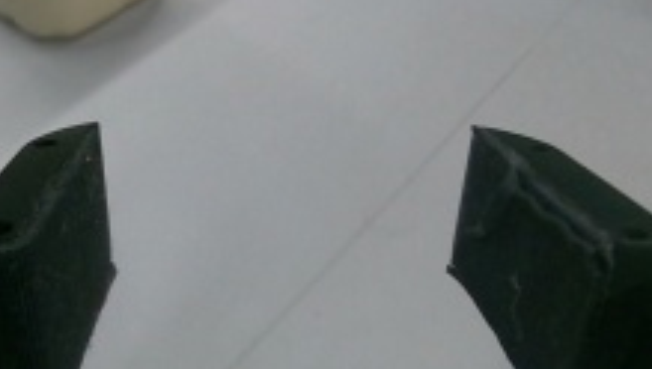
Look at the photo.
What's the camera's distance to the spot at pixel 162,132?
25 cm
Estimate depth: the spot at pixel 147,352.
19 cm
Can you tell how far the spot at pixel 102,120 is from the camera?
25 cm
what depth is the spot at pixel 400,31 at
32 cm
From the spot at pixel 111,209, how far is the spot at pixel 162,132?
4 cm
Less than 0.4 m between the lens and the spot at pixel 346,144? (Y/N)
Y
